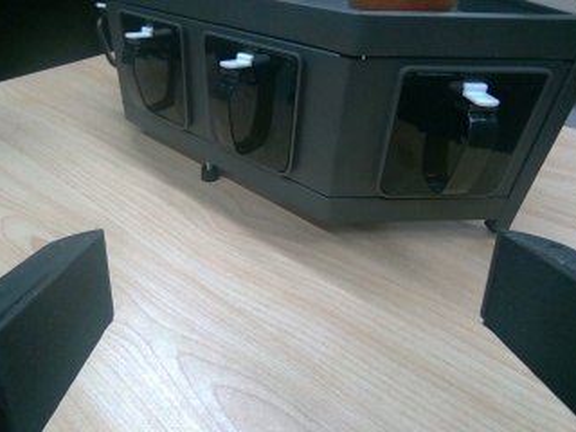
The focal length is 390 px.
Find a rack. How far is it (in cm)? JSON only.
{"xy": [350, 116], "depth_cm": 22.6}
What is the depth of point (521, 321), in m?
0.08
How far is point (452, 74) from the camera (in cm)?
21.1
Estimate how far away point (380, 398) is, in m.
0.19
